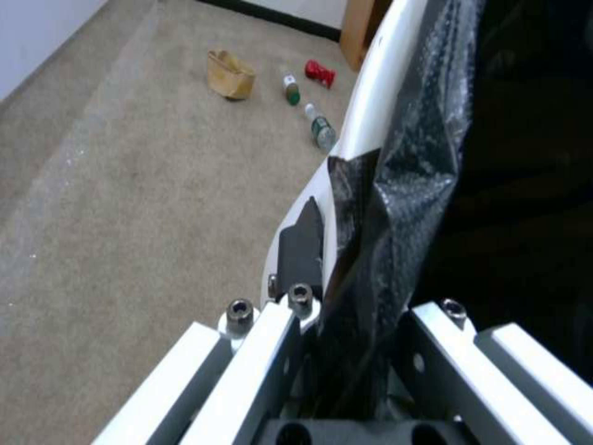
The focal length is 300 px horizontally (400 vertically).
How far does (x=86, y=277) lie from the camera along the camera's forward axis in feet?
1.659

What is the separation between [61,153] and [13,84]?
211 millimetres

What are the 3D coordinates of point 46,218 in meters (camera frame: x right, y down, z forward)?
(-0.465, -0.003, 0.553)

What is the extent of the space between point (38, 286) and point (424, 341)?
23.61 inches

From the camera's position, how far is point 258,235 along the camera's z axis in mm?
660

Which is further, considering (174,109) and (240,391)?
(174,109)

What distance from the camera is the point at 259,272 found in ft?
1.964

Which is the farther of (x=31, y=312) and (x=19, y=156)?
(x=19, y=156)

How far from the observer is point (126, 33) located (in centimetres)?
108.4

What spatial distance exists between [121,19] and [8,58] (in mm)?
544

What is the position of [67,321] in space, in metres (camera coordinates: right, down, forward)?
(-0.352, 0.116, 0.457)

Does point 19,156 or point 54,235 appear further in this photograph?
point 19,156

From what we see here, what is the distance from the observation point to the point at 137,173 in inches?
26.79

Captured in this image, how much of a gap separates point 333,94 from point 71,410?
109.7 cm

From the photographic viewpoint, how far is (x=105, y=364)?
43.5 cm

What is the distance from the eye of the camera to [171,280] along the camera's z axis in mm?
542

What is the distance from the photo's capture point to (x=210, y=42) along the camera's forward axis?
47.82 inches
